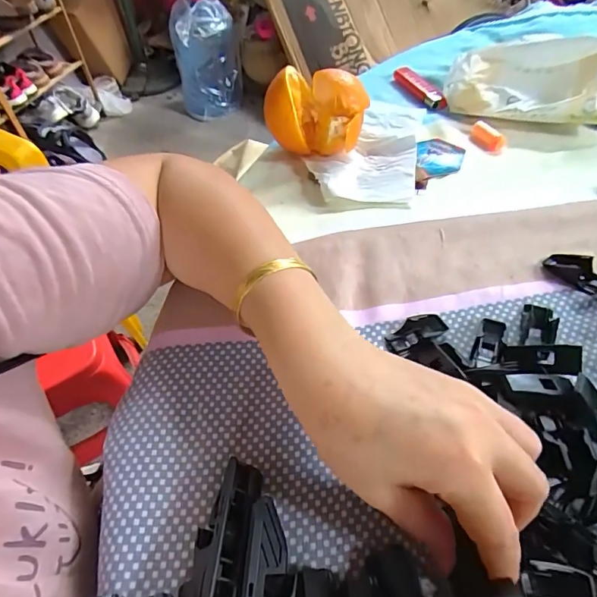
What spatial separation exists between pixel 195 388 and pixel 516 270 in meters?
0.24

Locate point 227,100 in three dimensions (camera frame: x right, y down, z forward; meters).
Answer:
(-0.353, -0.976, 2.154)

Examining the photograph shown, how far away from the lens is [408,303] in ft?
0.97

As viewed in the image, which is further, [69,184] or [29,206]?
[69,184]

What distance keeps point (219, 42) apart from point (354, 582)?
2.22 metres

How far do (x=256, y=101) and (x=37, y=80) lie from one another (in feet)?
3.25

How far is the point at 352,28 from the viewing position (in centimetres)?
188.6

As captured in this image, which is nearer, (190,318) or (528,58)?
(190,318)

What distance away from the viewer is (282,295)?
219 millimetres

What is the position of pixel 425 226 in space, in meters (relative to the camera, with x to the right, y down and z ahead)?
(0.101, -0.057, 0.340)

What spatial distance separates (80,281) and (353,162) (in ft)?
0.85

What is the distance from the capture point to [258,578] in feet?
0.59

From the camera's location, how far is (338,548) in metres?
0.20

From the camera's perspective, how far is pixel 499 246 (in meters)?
0.33

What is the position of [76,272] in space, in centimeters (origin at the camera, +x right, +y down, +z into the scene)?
(-11.9, -1.4, 23.1)

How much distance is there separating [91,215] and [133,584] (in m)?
0.19

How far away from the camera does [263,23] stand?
7.382 ft

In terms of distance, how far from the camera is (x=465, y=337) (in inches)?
11.02

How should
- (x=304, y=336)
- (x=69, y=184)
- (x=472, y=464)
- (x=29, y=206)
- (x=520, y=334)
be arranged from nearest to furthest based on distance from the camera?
(x=472, y=464) → (x=304, y=336) → (x=29, y=206) → (x=69, y=184) → (x=520, y=334)

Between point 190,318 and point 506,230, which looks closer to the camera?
point 190,318

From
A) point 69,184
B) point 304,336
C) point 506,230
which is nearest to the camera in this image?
point 304,336

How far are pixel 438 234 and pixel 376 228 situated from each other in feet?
0.16

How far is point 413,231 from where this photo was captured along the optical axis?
1.103 ft
